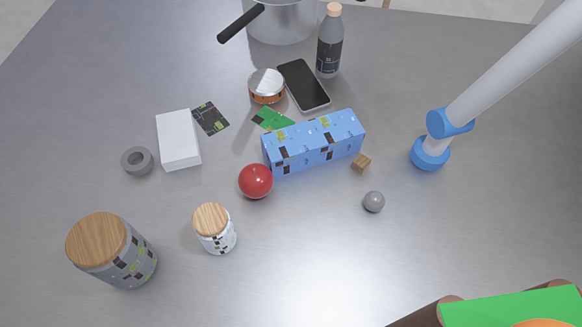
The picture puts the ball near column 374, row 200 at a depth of 24.9 inches.
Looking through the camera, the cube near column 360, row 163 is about 26.9 inches away.
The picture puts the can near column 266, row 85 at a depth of 30.6 inches.
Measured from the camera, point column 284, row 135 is 26.3 inches away.
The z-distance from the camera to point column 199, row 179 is 27.4 inches.
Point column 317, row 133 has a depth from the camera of 26.4 inches.
